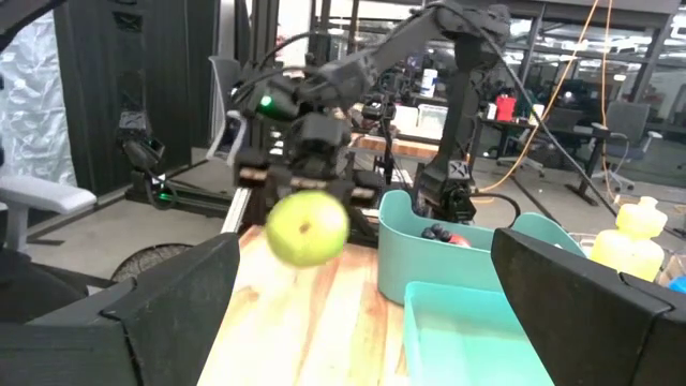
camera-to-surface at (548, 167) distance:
4477 mm.
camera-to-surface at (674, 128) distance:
4146 mm.
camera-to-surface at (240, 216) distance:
620 mm.
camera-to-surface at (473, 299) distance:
440 mm.
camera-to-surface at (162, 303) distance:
68 mm.
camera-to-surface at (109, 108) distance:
2491 mm.
